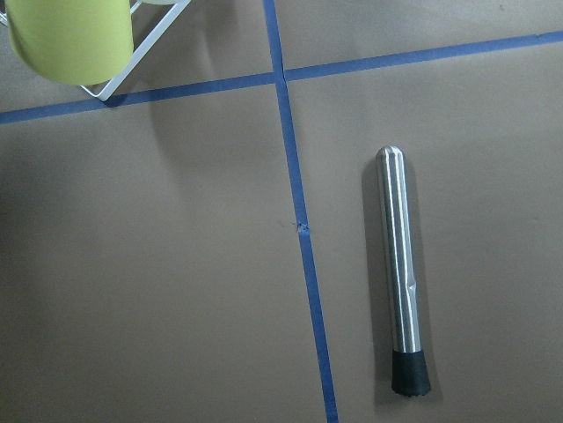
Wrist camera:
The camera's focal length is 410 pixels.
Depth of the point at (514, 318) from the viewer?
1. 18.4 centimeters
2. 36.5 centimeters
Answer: 2. 36.5 centimeters
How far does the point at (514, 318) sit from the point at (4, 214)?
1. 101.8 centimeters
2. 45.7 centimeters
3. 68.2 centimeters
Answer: 2. 45.7 centimeters
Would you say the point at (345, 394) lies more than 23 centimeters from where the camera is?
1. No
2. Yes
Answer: 2. Yes
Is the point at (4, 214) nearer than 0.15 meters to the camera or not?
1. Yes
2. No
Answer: 2. No
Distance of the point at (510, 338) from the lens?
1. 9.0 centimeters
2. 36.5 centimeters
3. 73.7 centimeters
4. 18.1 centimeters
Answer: 2. 36.5 centimeters
